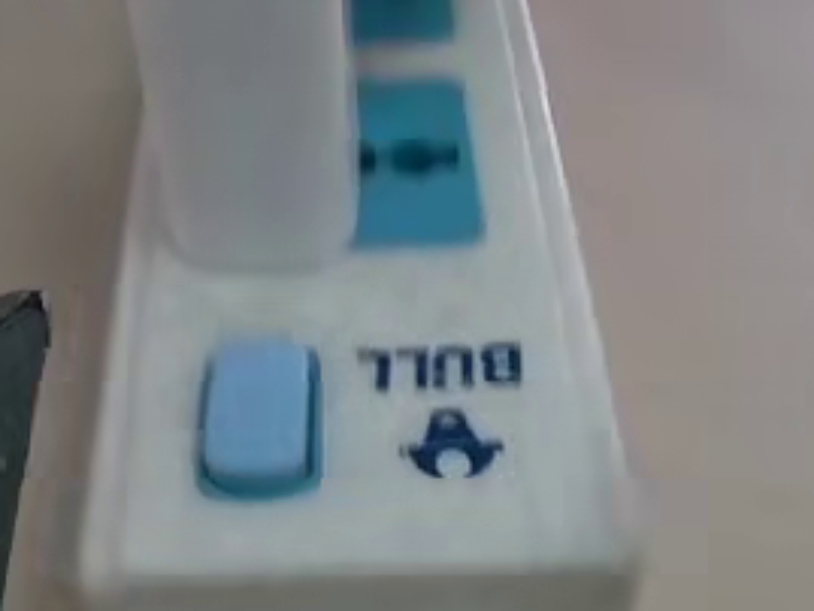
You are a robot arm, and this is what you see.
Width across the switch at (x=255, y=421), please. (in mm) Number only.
13
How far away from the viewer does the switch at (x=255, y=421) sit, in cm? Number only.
12.5
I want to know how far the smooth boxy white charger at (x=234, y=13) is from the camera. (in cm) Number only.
12.0
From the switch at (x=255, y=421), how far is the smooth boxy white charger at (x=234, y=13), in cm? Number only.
4.2
